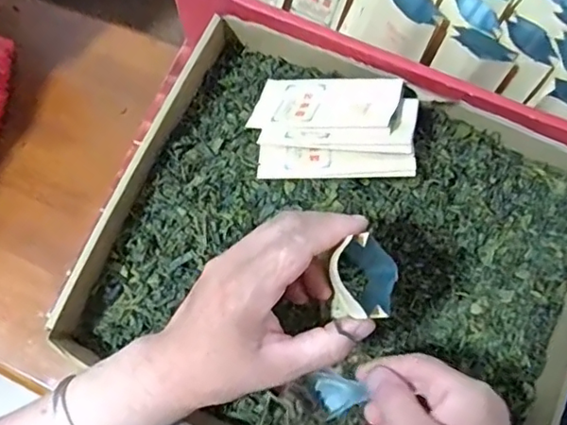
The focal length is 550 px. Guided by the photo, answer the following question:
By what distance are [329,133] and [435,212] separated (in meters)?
0.099

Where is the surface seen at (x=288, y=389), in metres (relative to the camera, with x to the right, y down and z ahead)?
(0.004, 0.126, 0.394)

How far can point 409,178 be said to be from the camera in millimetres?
399

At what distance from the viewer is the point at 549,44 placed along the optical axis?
15.50 inches

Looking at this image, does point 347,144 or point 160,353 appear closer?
point 160,353

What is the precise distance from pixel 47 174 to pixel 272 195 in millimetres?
347

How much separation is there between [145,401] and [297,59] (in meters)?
0.280

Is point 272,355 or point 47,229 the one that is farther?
point 47,229

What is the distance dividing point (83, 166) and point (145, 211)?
25.7cm

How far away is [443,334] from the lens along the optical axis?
412 millimetres

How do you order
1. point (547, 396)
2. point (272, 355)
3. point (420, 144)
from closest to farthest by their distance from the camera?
point (272, 355), point (547, 396), point (420, 144)

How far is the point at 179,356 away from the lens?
12.09 inches

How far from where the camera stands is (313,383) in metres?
0.405

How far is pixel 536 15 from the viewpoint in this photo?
15.92 inches

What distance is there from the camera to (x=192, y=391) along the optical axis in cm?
30.8

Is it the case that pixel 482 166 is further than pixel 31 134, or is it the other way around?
pixel 31 134

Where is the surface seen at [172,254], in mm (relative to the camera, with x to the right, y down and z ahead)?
(-77, 29, 385)

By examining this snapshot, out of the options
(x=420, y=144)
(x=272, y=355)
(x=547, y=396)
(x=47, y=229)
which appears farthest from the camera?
(x=47, y=229)

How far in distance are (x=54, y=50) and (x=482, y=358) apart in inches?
24.99

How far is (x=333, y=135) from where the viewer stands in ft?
1.280

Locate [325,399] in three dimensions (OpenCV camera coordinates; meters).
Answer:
(0.031, 0.136, 0.402)

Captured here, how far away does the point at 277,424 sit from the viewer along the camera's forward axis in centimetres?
38.0

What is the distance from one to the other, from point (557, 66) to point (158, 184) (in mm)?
296
